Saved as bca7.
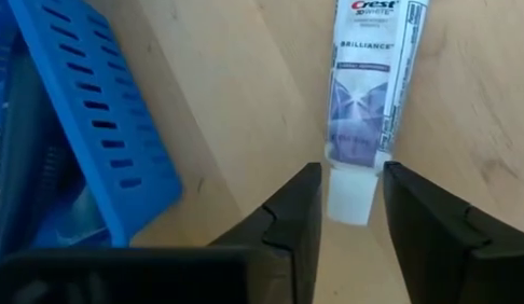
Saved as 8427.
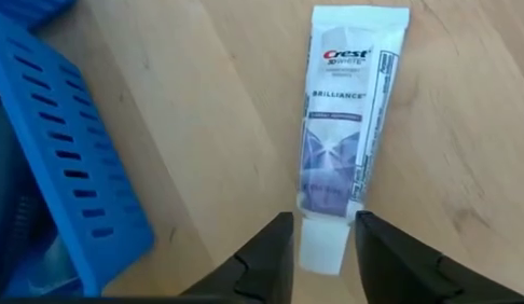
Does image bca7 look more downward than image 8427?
yes
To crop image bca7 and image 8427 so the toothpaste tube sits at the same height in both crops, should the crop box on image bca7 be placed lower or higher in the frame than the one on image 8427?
higher
